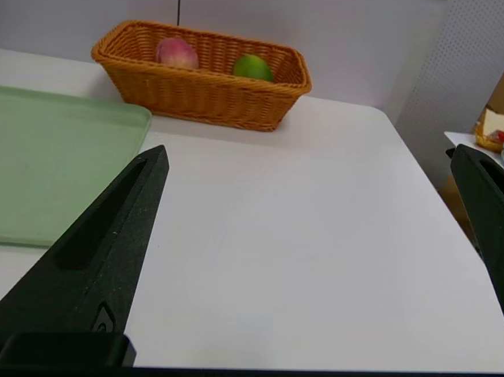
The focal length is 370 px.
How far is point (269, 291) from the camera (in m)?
0.324
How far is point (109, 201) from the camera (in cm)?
9.7
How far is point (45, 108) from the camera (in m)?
0.497
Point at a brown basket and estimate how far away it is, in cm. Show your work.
Location: (202, 95)
Edge pixels: (92, 57), (301, 94)
Size in pixels = sqrt((301 - 92)**2 + (94 - 57)**2) = 212 px
Physical size ~ 26.5 cm
Depth = focal length * physical size / size in pixels = 370 * 26.5 / 212 = 46.2 cm
